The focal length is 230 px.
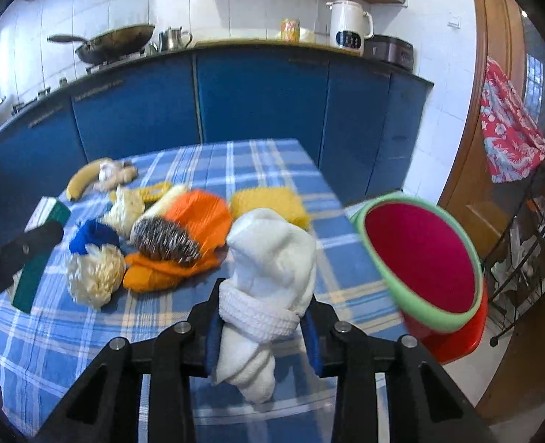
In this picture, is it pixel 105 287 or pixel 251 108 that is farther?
pixel 251 108

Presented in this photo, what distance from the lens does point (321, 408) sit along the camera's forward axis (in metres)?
0.115

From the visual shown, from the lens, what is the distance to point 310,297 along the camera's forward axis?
0.089 m

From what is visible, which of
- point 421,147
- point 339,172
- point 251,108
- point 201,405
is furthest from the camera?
point 421,147

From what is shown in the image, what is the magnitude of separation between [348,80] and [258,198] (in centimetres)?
76.6

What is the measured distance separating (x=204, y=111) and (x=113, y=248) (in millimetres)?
549

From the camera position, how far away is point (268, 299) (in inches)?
3.23

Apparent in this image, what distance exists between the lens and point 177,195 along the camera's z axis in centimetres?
24.7

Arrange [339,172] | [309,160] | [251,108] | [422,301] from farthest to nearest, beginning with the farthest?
[339,172]
[251,108]
[309,160]
[422,301]

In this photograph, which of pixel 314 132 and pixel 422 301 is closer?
pixel 422 301

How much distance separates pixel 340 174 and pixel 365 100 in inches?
14.78

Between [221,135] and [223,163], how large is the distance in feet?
1.116

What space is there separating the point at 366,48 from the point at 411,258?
4.069 feet

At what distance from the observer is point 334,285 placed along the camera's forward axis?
19.9 centimetres

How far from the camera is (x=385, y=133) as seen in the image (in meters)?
0.979

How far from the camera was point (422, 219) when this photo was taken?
0.355 meters

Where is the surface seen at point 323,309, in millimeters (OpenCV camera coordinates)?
(22, 37, 89)

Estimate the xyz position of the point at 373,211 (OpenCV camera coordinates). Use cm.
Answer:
(16.4, -1.7, 33.8)

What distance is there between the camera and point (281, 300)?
3.19 inches

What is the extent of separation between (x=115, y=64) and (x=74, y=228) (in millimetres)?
476

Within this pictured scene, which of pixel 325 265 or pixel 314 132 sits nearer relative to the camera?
pixel 325 265

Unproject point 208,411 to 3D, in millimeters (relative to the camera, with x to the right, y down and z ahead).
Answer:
(-43, 132, 110)

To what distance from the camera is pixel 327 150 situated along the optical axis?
893 mm
